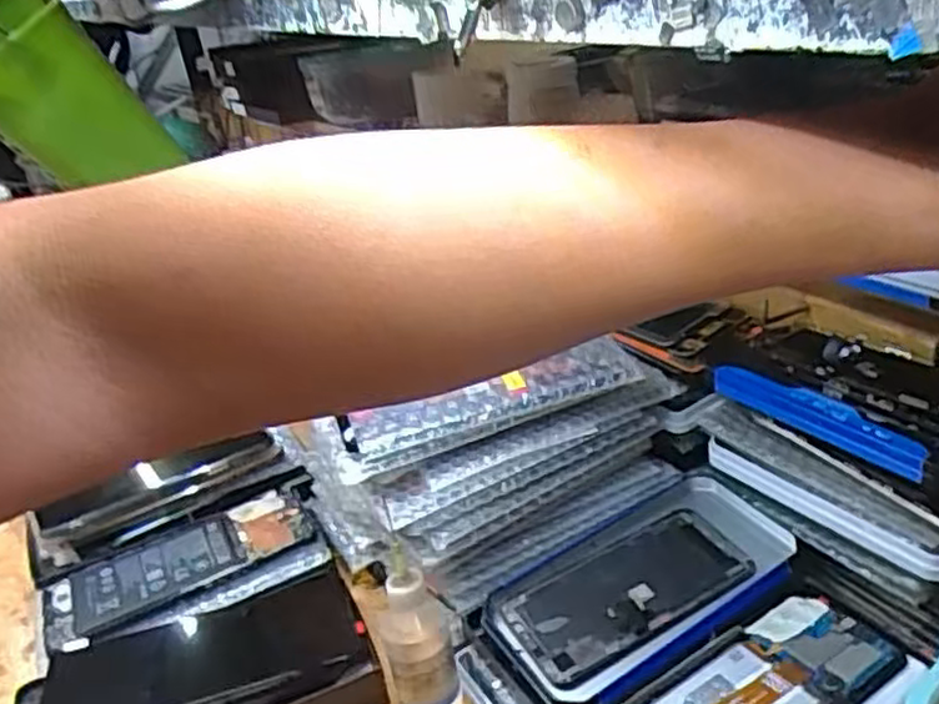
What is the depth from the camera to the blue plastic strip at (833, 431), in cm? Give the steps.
Edges: (713, 369), (925, 465)
Actual span across the line of sight ≈ 13.1 cm
Span in pixels = √((925 − 713)² + (465 − 369)²) = 233 px
Focal length ≈ 850 px
Depth = focal length × actual span / span in pixels = 850 × 13.1 / 233 = 47.8 cm
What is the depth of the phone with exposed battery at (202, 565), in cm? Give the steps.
Edges: (42, 630), (315, 522)
Actual span across the line of sight ≈ 19.4 cm
Span in pixels = √((315 − 42)² + (630 − 522)²) = 294 px
Depth = focal length × actual span / span in pixels = 850 × 19.4 / 294 = 56.1 cm
